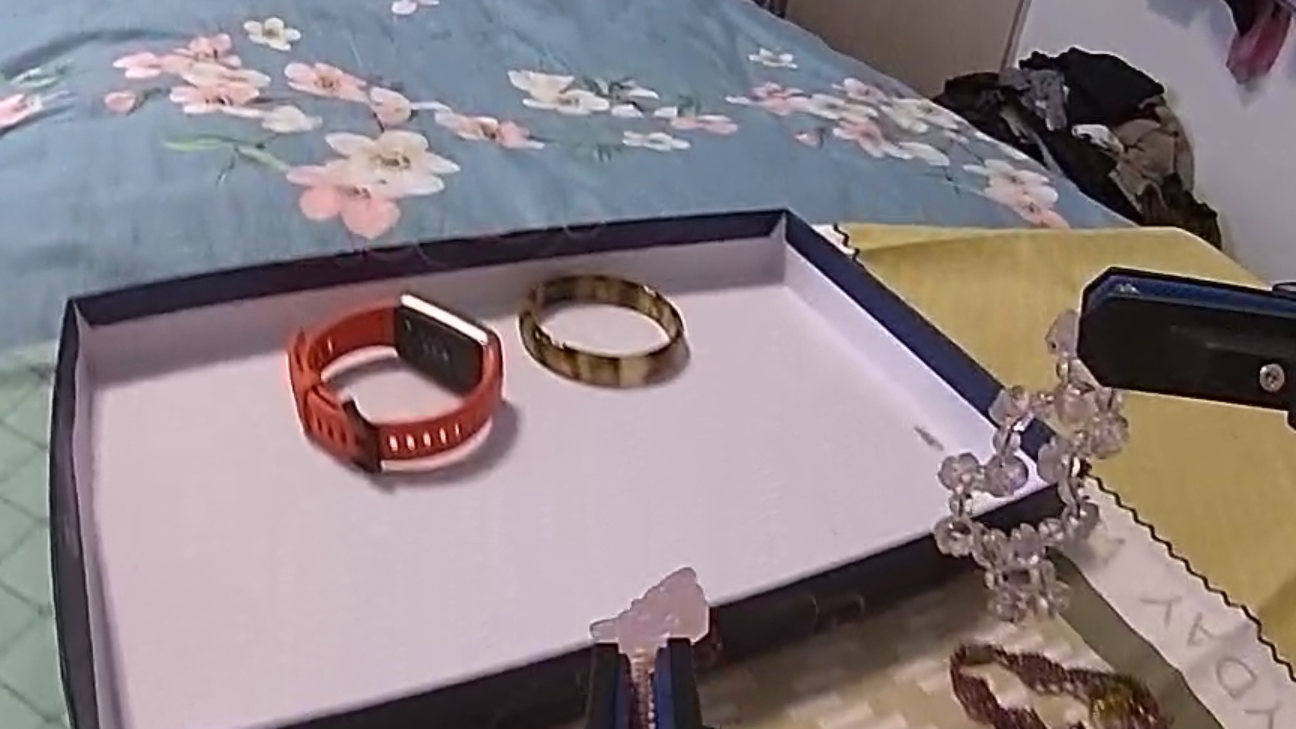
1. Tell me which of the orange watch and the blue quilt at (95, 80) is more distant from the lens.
My answer is the blue quilt.
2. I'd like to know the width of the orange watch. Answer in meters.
Close to 0.07 metres.
